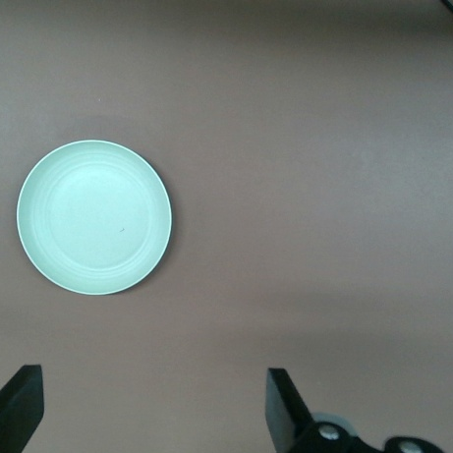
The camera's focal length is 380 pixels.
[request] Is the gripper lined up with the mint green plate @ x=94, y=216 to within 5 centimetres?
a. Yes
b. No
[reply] b
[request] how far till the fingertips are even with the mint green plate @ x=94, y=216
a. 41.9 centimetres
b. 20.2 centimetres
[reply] a
